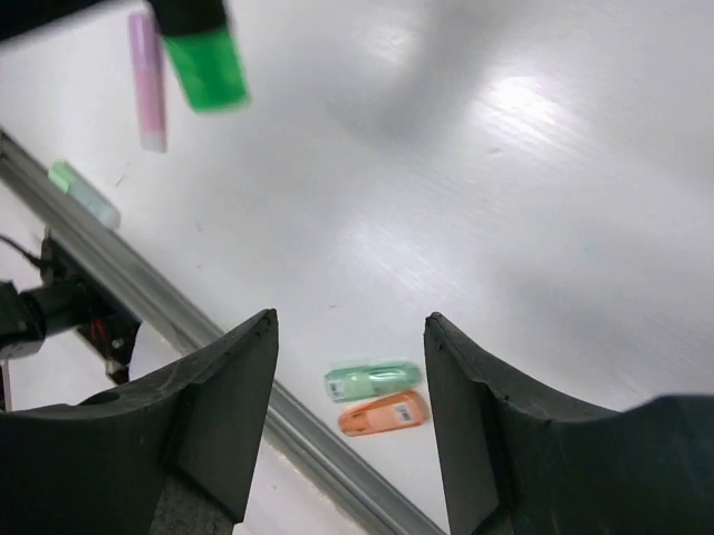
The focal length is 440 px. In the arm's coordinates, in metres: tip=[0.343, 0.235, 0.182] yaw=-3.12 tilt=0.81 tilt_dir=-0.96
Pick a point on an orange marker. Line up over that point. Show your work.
Orange marker: at (397, 411)
Where the gripper would land: (486, 246)
Error right in the image: about -0.059 m
Error up in the image: about -0.134 m
Image right, in the arm's axes = (cos(yaw), sin(yaw)) = (cos(-3.12), sin(-3.12)) = (-1.000, -0.022)
Image up, in the arm's axes = (-sin(yaw), cos(yaw)) = (0.022, -1.000)
Move = error right * image right + error up * image up = -0.059 * (-1.000, -0.022) + (-0.134) * (0.022, -1.000) = (0.056, 0.135) m
Target = tip + move = (0.343, 0.235) + (0.056, 0.135) = (0.399, 0.370) m
Length of the move = sqrt(0.056^2 + 0.135^2) = 0.146 m
Already lined up (within 0.02 m)? 0.146 >= 0.02, so no
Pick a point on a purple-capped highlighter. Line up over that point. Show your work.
Purple-capped highlighter: at (142, 25)
Where the gripper would land: (486, 246)
Error right in the image: about -0.306 m
Error up in the image: about 0.175 m
Image right, in the arm's axes = (cos(yaw), sin(yaw)) = (cos(-3.12), sin(-3.12)) = (-1.000, -0.022)
Image up, in the arm's axes = (-sin(yaw), cos(yaw)) = (0.022, -1.000)
Move = error right * image right + error up * image up = -0.306 * (-1.000, -0.022) + 0.175 * (0.022, -1.000) = (0.310, -0.168) m
Target = tip + move = (0.343, 0.235) + (0.310, -0.168) = (0.653, 0.067) m
Length of the move = sqrt(0.310^2 + (-0.168)^2) = 0.353 m
Already lined up (within 0.02 m)? 0.353 >= 0.02, so no
